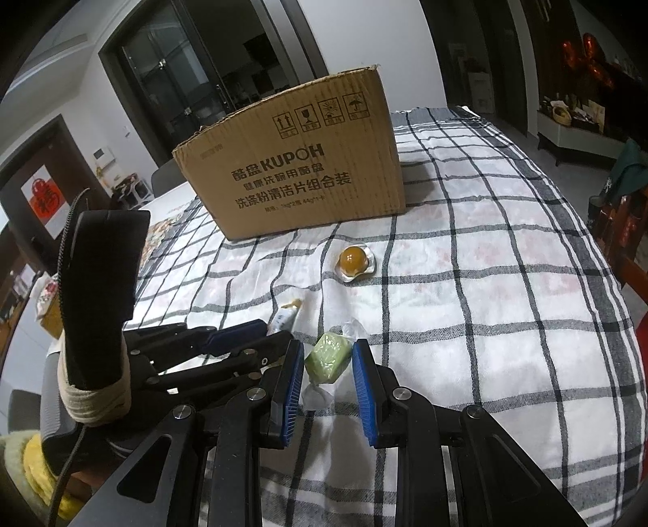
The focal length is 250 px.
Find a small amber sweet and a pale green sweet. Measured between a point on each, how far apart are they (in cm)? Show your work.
Small amber sweet: pixel (354, 262), depth ~ 21.2 cm
Pale green sweet: pixel (329, 357), depth ~ 12.1 cm
Gap in the image plane ~ 5.8 cm
Depth gap = 21.2 - 12.1 = 9.1 cm
Total distance = sqrt(gap in the image plane**2 + depth gap**2) = sqrt(5.8**2 + 9.1**2) = 10.8 cm
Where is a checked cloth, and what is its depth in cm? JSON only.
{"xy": [491, 300], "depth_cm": 15.6}
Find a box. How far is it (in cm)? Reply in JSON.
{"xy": [311, 154], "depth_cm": 20.9}
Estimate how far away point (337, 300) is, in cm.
20.6
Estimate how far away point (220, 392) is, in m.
0.10
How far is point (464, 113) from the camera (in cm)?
42.7
